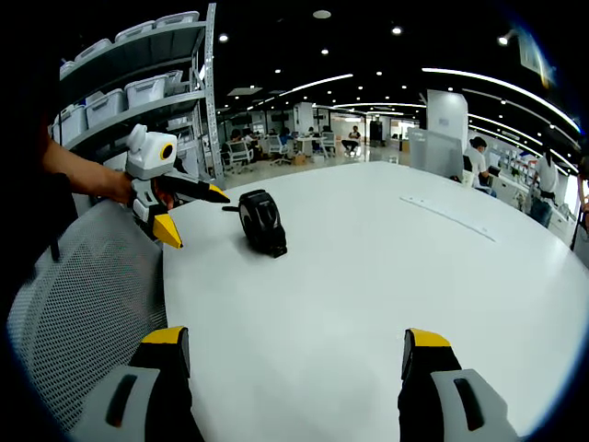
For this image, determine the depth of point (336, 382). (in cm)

12.7 cm, roughly.

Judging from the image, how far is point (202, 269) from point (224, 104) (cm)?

Looks like 602.5 cm.

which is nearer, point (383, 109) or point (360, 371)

Going with point (360, 371).

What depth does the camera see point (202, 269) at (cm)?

Maybe 26.7 cm.

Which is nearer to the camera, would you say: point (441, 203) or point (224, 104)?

The nearer one is point (441, 203).

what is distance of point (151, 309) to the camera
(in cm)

Approximately 20.3 cm.

